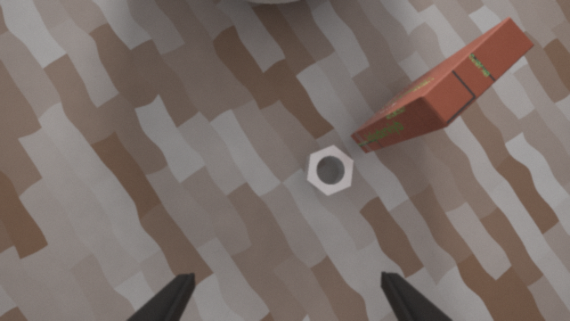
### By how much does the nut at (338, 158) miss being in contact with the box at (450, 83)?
Approx. 1.6 centimetres.

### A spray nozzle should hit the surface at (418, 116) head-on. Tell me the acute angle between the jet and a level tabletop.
Approx. 0 deg.

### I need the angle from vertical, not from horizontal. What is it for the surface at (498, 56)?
Approx. 90 deg.

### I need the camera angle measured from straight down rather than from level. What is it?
Approx. 8 deg.

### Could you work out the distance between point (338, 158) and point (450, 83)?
Approx. 9.8 centimetres.

